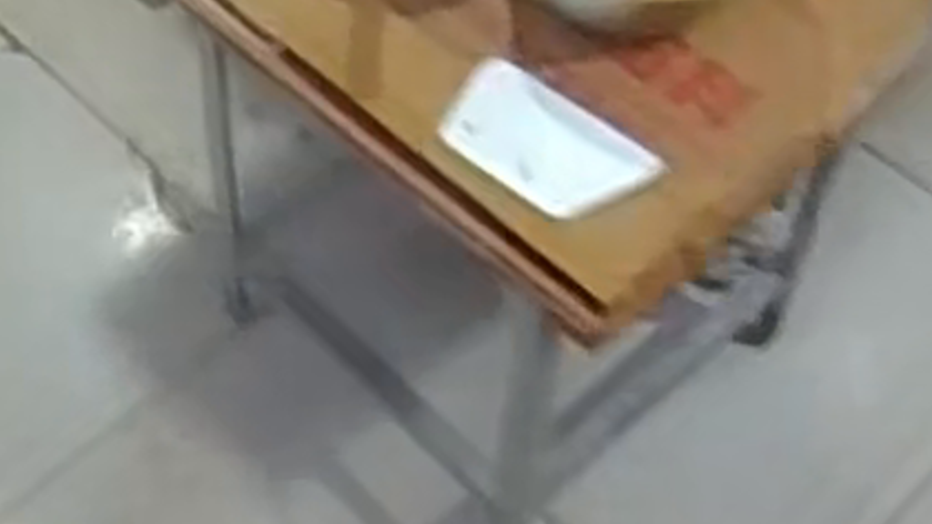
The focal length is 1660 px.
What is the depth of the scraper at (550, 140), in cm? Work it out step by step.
Edges: (467, 77), (639, 190)
Actual size: about 14.5 cm
Apparent size = sqrt((639 - 467)^2 + (190 - 77)^2) = 206 px
Distance from the camera = focal length * actual size / apparent size = 1660 * 14.5 / 206 = 116.8 cm
